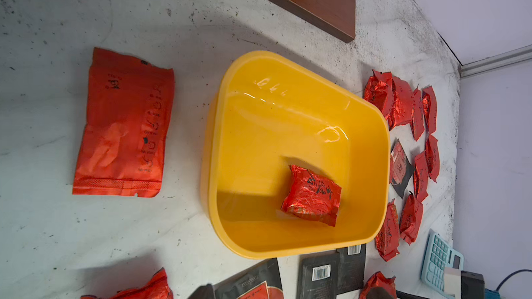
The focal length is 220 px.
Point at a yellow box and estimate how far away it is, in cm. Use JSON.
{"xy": [284, 118], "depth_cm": 27.4}
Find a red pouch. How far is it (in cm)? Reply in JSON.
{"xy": [129, 101], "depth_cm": 16.9}
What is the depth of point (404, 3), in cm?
47.5
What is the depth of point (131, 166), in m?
0.176
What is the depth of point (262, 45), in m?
0.259
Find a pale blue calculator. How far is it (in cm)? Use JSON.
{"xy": [441, 256], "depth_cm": 57.2}
